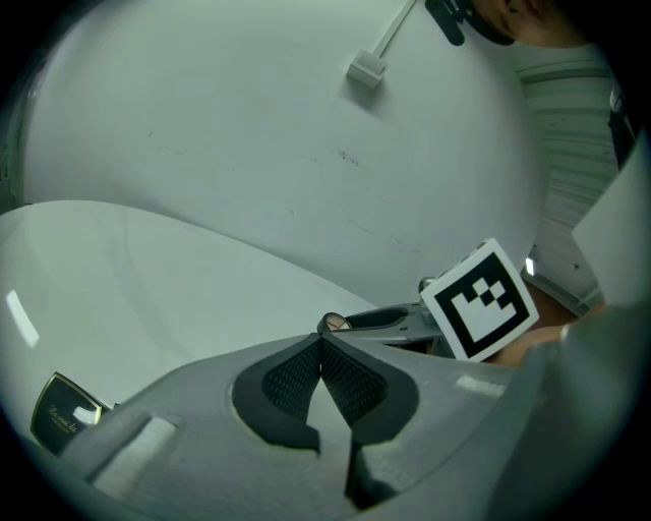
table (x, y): (306, 133)
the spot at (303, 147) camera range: 0.337 metres.
